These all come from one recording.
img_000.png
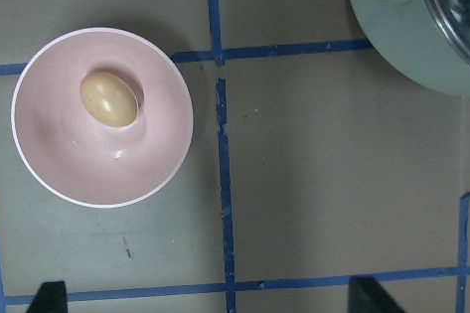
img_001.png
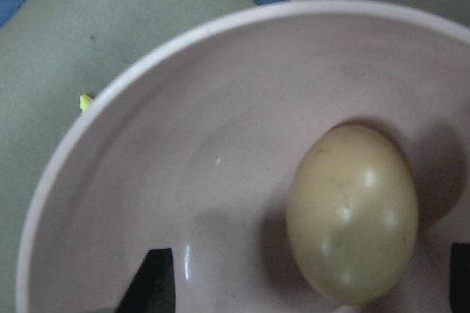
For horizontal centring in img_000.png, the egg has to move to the right.
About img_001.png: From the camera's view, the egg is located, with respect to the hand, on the right.
